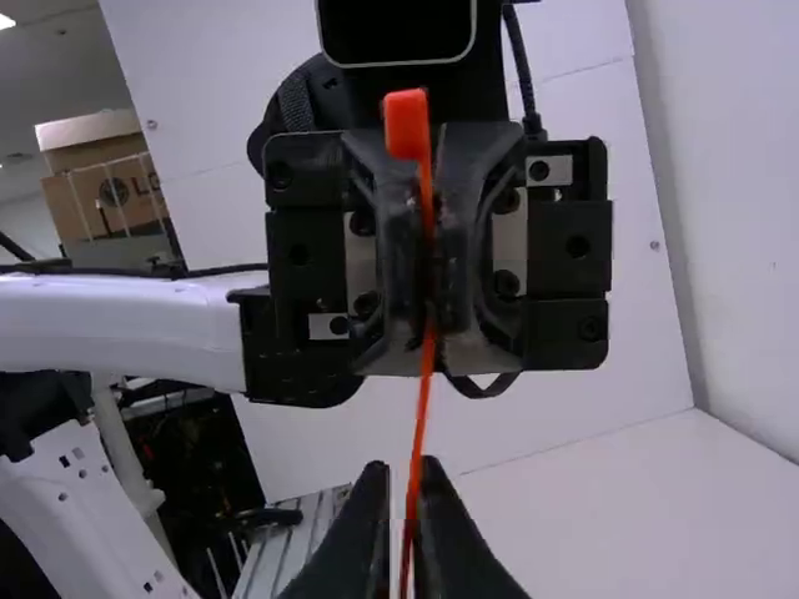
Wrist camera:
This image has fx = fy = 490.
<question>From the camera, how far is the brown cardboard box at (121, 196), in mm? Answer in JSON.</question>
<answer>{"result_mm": 2543}</answer>
